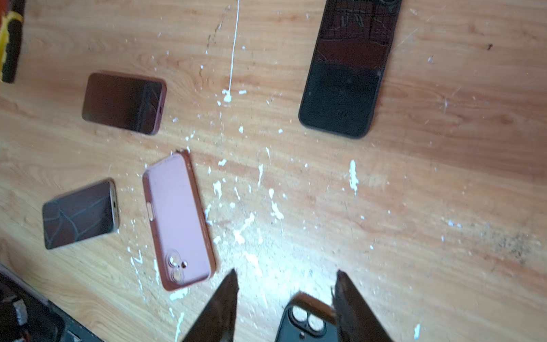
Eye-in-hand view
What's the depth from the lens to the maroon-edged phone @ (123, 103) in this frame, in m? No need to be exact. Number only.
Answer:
0.33
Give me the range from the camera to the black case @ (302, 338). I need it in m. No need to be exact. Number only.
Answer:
0.24
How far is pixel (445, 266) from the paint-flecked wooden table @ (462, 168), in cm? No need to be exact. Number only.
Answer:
8
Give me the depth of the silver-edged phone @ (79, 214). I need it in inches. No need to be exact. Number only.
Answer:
14
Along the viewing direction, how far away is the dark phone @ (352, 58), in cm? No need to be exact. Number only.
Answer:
22
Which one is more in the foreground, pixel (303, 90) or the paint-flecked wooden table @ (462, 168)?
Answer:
paint-flecked wooden table @ (462, 168)
